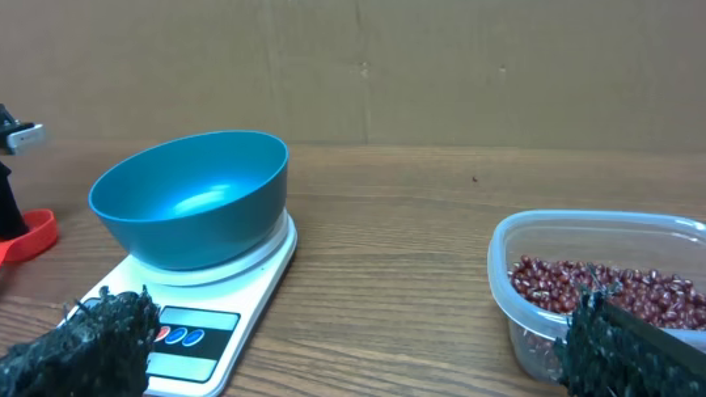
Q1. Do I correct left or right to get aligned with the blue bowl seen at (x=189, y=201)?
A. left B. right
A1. A. left

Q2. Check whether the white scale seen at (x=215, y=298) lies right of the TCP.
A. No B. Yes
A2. A. No

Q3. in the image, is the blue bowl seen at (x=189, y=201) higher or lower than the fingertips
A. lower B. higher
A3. B. higher

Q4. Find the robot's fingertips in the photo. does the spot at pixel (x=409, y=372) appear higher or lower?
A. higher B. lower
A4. B. lower

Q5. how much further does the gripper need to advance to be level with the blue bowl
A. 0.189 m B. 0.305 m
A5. B. 0.305 m

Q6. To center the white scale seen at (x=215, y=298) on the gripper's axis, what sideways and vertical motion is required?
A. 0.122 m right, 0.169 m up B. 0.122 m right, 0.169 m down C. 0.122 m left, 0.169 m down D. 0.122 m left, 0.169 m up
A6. C. 0.122 m left, 0.169 m down

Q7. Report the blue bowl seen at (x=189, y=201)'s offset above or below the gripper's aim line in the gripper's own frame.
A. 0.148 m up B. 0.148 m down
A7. B. 0.148 m down

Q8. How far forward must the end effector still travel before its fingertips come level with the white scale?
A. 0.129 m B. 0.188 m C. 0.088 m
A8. B. 0.188 m

